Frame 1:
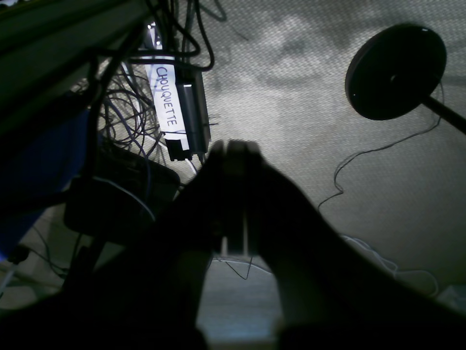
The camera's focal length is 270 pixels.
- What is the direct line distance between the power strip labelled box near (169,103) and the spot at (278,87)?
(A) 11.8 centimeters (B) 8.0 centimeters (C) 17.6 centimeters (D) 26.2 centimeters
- (D) 26.2 centimeters
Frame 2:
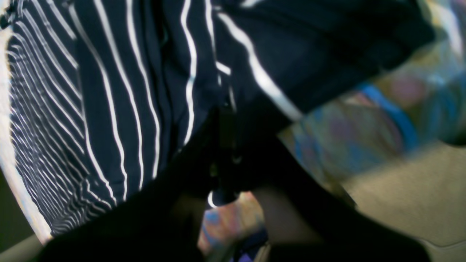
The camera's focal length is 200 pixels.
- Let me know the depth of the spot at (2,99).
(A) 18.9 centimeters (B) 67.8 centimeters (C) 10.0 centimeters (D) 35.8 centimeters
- (D) 35.8 centimeters
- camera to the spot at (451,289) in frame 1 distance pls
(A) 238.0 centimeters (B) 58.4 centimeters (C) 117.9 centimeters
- (C) 117.9 centimeters
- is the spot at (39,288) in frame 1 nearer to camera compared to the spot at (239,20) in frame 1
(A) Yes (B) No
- (B) No
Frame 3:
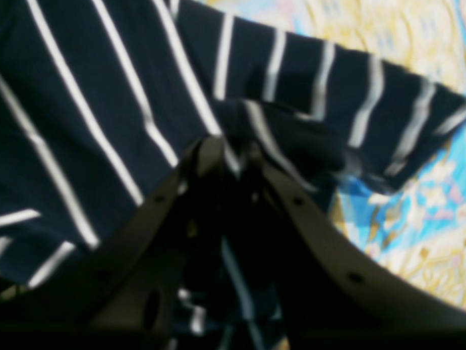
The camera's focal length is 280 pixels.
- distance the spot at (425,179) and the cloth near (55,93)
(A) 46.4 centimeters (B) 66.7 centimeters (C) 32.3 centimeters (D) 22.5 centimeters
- (D) 22.5 centimeters
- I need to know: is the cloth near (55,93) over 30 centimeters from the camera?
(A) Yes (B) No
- (B) No
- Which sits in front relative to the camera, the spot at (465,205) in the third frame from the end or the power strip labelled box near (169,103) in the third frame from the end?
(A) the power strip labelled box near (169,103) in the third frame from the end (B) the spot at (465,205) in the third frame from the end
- (A) the power strip labelled box near (169,103) in the third frame from the end
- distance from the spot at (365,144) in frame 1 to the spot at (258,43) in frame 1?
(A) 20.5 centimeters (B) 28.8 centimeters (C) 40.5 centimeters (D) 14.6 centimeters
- (C) 40.5 centimeters
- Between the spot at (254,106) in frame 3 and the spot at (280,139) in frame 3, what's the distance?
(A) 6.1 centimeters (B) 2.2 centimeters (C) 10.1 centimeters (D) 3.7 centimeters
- (B) 2.2 centimeters
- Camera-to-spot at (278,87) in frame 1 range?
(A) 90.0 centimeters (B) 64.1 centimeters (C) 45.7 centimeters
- (B) 64.1 centimeters
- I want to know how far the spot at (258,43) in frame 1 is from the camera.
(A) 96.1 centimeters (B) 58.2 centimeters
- (B) 58.2 centimeters
